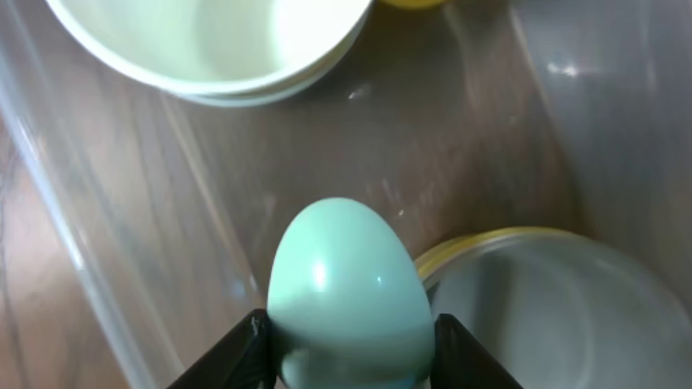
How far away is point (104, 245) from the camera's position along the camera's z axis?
0.663 ft

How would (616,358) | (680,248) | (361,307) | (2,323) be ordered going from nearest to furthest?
(361,307), (616,358), (2,323), (680,248)

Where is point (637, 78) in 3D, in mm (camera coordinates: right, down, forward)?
(143, -57, 214)

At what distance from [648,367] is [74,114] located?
25.6cm

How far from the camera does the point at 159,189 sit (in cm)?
20.2

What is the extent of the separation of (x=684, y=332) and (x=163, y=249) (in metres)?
0.207

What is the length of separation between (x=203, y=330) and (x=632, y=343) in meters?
0.181

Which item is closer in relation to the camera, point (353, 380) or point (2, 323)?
point (353, 380)

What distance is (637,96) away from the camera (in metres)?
0.215

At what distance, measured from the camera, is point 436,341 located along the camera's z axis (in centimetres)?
8.9

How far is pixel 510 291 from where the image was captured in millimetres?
217

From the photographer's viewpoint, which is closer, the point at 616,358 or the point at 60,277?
the point at 616,358

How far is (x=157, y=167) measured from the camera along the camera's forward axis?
0.201 m

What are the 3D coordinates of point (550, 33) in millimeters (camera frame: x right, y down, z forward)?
(98, -77, 209)

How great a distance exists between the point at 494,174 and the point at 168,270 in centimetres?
15.9

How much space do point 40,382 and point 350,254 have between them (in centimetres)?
20.0

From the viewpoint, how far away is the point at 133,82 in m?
0.197

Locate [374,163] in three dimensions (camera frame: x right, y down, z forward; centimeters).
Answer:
(1.3, -1.4, 20.8)

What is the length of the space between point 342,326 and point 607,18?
21.0cm

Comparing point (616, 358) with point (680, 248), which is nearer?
point (616, 358)

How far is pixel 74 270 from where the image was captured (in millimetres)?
202

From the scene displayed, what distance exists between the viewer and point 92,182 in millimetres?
199

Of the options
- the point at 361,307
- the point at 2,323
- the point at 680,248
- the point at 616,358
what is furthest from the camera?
the point at 680,248
